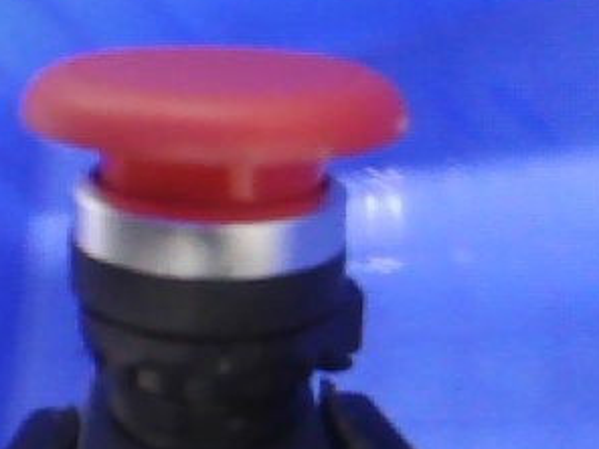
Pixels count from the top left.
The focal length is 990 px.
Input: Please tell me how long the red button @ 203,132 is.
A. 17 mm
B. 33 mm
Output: B
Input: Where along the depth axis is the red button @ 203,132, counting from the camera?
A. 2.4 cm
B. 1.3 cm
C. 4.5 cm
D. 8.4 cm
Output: D
